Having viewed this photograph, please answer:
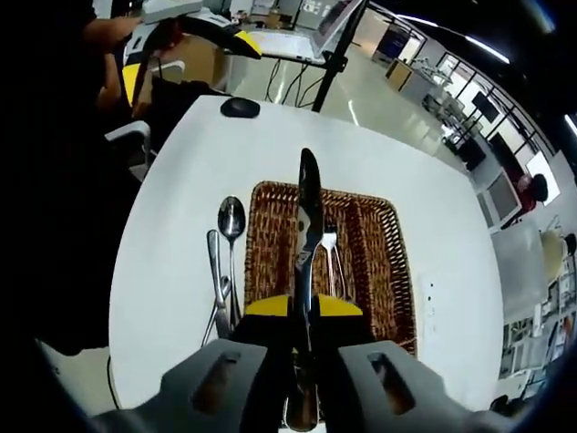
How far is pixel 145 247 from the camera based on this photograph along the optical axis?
9.41 inches

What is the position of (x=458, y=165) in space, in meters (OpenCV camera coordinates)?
(3.379, -1.004, 2.631)

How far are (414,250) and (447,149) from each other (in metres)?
4.124

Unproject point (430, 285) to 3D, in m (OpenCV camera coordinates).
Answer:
(0.308, 0.156, 0.317)

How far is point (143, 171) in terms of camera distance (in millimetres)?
603

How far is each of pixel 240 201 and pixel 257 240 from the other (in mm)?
77

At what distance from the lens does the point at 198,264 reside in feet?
0.823

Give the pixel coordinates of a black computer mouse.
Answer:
(241, 108)

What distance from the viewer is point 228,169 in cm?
34.0

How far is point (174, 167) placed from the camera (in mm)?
316

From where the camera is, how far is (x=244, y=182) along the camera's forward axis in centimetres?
33.5

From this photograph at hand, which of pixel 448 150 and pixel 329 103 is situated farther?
pixel 448 150

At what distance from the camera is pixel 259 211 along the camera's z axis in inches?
12.11

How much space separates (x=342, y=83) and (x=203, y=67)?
7.765ft

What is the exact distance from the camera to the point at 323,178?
1.254ft

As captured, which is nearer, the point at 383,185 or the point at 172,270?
the point at 172,270

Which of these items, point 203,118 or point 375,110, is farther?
point 375,110

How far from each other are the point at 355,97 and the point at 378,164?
2.780 m
